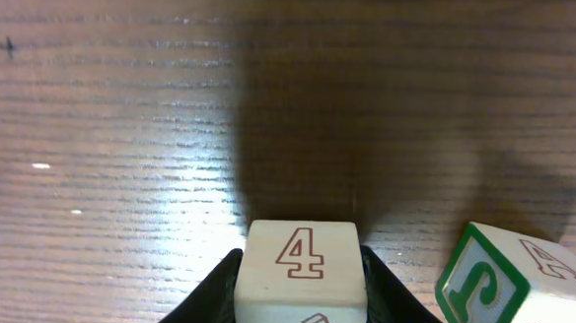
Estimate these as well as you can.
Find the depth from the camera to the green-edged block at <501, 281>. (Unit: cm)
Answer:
7.9
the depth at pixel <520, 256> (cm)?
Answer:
8.2
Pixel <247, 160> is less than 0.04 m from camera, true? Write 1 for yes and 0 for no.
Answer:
0
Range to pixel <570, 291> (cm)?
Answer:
7.1
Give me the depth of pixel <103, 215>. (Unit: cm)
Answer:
10.5
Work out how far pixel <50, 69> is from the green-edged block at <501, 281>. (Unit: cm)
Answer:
13.3
